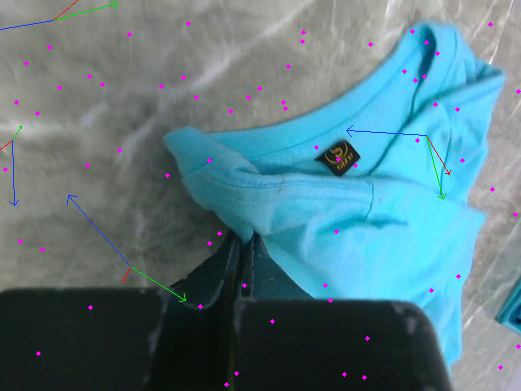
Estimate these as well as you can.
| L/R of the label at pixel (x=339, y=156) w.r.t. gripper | right |
